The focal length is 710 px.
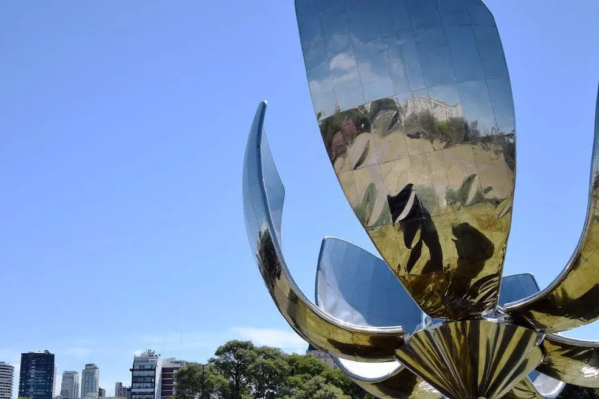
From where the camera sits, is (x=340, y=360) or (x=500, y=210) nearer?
(x=500, y=210)

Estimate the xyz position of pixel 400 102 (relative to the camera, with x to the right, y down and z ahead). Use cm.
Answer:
(145, -139, 1006)

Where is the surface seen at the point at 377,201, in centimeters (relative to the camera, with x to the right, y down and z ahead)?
(116, 3, 1046)

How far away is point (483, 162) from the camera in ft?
32.4

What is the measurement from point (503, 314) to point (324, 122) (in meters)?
4.63

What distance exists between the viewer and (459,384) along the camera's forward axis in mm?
12154

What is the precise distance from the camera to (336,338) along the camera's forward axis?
13.7 meters

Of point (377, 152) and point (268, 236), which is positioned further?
point (268, 236)

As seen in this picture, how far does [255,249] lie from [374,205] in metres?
4.33

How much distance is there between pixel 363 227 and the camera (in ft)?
35.2

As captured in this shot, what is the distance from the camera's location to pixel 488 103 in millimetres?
9767

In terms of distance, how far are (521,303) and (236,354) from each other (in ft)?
111

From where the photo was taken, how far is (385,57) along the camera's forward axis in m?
10.1

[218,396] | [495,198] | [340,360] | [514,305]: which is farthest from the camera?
[218,396]

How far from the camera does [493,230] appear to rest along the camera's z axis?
10270 mm

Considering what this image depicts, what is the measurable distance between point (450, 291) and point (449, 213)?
155 cm

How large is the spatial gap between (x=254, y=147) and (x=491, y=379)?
246 inches

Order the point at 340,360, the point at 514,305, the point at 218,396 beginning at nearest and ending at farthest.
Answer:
the point at 514,305, the point at 340,360, the point at 218,396

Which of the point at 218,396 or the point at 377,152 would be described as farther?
the point at 218,396

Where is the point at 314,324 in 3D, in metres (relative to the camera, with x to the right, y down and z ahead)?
(0.29, 2.40, 13.57)

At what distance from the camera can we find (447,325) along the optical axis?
38.4ft

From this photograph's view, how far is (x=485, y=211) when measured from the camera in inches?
399

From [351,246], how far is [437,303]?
8.30 m
